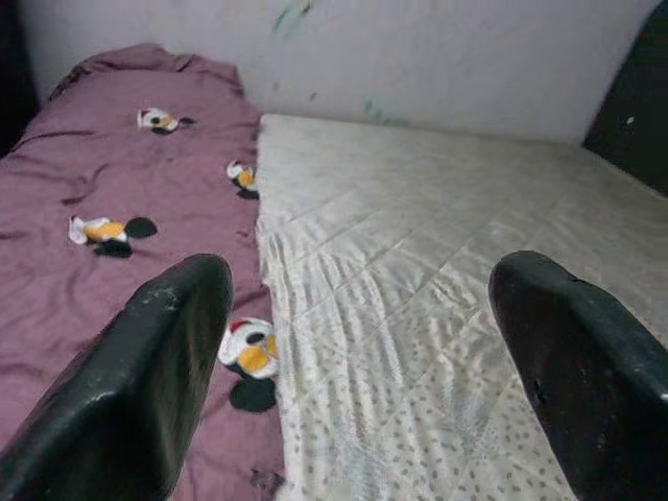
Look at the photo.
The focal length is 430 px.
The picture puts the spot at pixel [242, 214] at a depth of 31 inches.
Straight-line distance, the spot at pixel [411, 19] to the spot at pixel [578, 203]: 28 inches.
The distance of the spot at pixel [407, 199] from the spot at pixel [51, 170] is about 28 inches.
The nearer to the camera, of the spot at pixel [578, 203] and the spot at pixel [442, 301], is the spot at pixel [442, 301].
